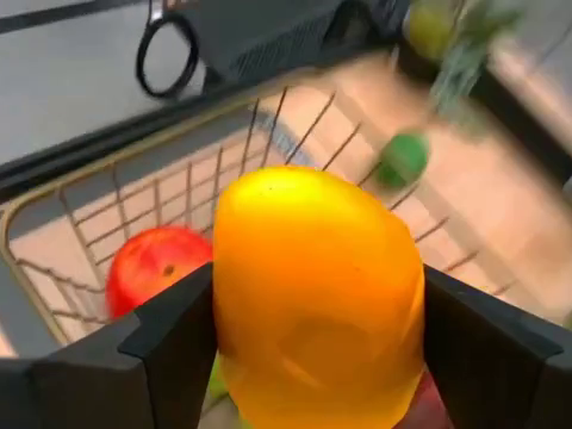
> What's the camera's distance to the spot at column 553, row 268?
43.3 cm
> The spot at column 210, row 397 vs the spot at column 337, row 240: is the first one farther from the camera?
yes
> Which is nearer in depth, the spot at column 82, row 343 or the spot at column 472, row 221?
the spot at column 82, row 343
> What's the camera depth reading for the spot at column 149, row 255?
23.3 cm
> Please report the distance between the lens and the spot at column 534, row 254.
43.4 cm
